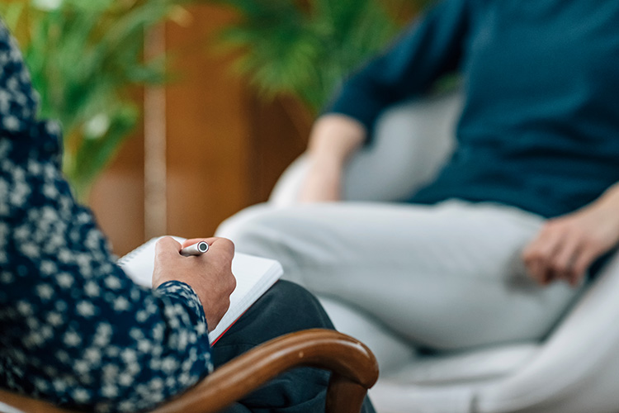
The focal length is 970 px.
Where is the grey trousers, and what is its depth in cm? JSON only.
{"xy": [413, 267], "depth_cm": 134.1}
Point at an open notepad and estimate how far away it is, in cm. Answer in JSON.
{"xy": [242, 269], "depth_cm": 99.3}
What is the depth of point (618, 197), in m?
1.401
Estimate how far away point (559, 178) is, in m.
1.538
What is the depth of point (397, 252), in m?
1.337
